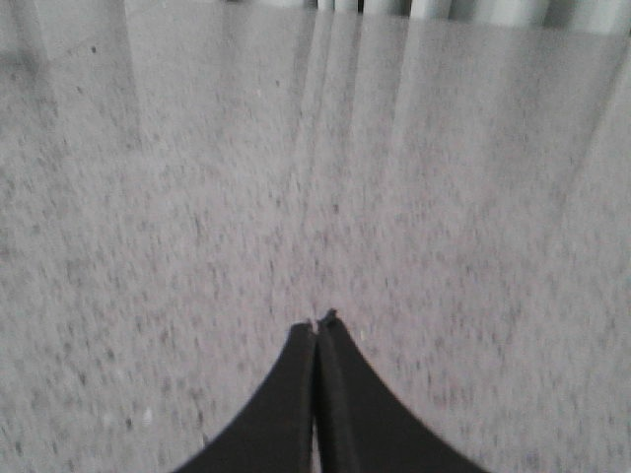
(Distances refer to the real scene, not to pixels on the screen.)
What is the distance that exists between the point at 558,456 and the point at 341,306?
0.286ft

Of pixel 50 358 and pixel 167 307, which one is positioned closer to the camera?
pixel 50 358

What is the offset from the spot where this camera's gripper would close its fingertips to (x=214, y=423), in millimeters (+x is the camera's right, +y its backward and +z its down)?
(-33, -32, 29)

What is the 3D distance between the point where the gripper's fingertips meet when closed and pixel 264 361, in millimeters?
58

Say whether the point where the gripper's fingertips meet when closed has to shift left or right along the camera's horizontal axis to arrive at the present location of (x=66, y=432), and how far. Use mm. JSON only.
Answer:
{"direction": "left", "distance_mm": 76}

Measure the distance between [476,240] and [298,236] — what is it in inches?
3.42

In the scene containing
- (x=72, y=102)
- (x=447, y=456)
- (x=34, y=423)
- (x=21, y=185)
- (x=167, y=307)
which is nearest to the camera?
(x=447, y=456)

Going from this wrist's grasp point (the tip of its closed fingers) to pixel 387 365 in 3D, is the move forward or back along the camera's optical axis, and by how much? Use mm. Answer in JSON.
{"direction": "forward", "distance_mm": 55}

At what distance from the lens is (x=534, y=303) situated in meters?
0.20

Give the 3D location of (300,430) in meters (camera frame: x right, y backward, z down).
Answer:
(-0.003, -0.071, 0.030)

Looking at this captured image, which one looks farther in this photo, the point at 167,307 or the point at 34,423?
the point at 167,307

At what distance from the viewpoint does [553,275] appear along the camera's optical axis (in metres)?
0.22

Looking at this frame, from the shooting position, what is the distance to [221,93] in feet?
1.22

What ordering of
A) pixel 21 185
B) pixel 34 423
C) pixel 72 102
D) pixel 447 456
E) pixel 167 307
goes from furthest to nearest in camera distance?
pixel 72 102, pixel 21 185, pixel 167 307, pixel 34 423, pixel 447 456

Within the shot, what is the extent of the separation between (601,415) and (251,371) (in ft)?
0.38

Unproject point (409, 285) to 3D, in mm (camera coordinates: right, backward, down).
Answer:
(39, -206, 25)

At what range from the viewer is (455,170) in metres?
0.29

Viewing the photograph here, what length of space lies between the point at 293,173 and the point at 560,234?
144 mm

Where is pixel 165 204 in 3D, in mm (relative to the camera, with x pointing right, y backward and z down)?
(-78, -245, -11)

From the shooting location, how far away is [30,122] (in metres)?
0.31

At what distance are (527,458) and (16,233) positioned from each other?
0.22 m

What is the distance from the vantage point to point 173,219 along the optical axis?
0.23 meters

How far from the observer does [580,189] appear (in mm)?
281

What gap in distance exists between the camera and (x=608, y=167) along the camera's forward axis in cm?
30.6

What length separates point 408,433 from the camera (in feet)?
0.23

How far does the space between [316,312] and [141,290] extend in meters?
0.07

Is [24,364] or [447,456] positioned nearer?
[447,456]
